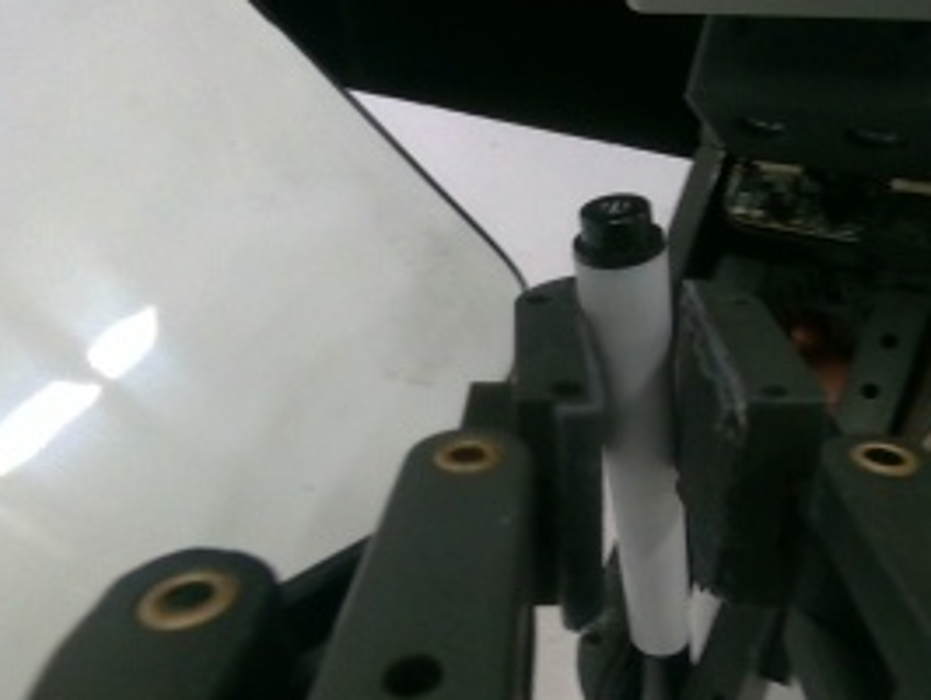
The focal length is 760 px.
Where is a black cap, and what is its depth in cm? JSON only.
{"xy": [621, 239], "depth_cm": 9.9}
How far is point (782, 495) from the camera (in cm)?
8.5
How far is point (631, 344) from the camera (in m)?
0.105
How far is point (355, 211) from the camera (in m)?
0.242
